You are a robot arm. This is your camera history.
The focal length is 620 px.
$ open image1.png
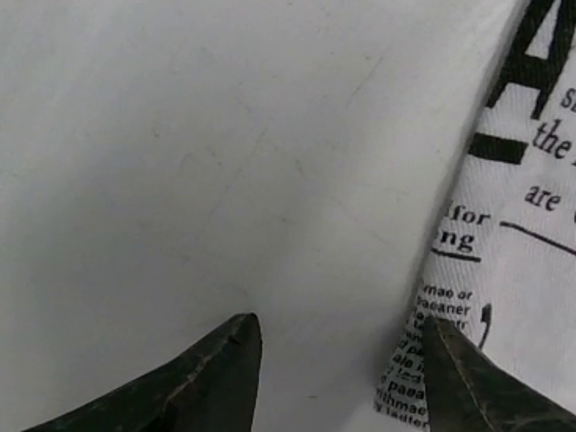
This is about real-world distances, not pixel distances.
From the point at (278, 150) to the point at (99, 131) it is 4 cm.
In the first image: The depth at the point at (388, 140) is 14 cm.
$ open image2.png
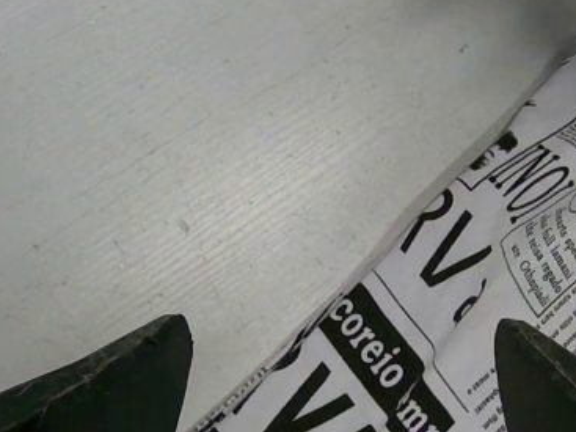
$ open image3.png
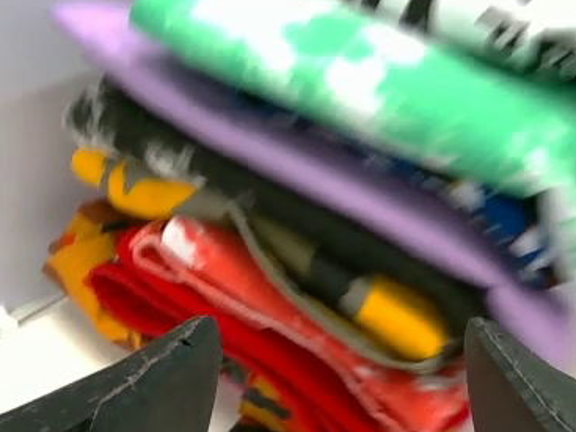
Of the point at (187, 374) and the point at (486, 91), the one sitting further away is the point at (486, 91).
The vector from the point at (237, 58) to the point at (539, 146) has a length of 12 cm.
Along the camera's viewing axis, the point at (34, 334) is 41 cm out.
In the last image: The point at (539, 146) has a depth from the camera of 22 cm.
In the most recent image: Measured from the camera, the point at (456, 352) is 25 cm away.
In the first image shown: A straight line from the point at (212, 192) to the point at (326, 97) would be 3 cm long.
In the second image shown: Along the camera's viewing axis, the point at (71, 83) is 33 cm out.
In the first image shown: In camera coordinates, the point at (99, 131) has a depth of 13 cm.
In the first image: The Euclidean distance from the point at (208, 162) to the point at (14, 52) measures 4 cm.
